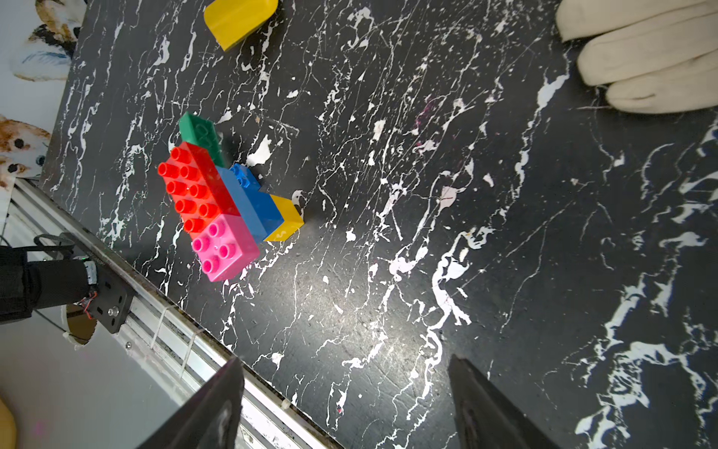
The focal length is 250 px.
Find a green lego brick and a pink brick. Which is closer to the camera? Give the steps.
Green lego brick: pixel (198, 131), depth: about 27.8 cm
Pink brick: pixel (225, 247), depth: about 16.9 cm
Depths: 16.9 < 27.8
Closer to the camera: pink brick
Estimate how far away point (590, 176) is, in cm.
19.6
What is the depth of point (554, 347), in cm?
20.0
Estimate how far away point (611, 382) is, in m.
0.19
